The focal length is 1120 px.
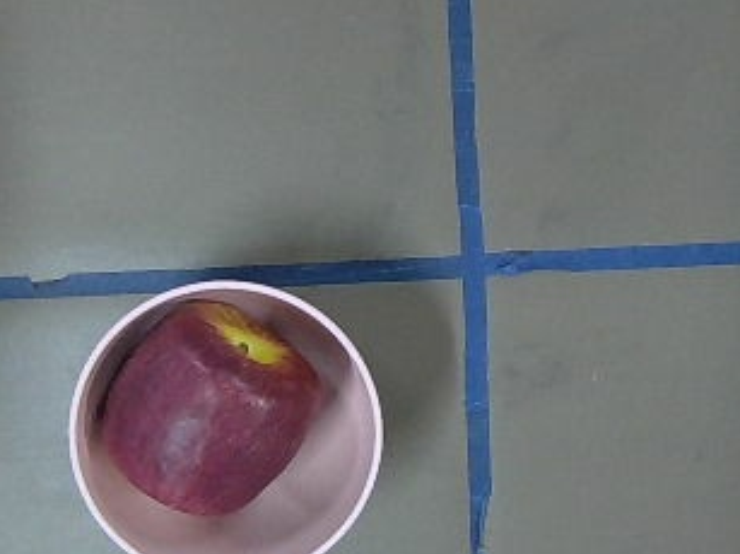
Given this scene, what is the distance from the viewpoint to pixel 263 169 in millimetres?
487

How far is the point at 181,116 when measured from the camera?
0.486 m

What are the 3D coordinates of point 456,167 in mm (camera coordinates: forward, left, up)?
(479, -37, 47)

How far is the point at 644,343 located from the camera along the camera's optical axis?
0.482 metres

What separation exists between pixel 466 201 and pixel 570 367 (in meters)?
0.086

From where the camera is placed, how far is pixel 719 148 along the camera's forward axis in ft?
1.536

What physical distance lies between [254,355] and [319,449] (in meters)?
0.063

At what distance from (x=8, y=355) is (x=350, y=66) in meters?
0.193

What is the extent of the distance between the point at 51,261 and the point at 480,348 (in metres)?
0.188

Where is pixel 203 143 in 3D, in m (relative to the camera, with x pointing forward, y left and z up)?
(0.487, 0.071, 0.058)

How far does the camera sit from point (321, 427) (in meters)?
0.492

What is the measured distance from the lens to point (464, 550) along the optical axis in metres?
0.502

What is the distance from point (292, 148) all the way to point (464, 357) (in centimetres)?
11.7

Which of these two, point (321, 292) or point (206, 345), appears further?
point (321, 292)

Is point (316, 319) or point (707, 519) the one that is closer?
point (316, 319)

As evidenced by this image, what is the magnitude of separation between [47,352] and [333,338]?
0.420 ft

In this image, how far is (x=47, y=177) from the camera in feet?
1.620

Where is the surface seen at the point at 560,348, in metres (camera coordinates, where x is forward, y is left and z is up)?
(0.486, -0.083, -0.031)

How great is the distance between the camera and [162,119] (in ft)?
1.596

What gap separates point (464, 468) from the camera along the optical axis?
497 millimetres
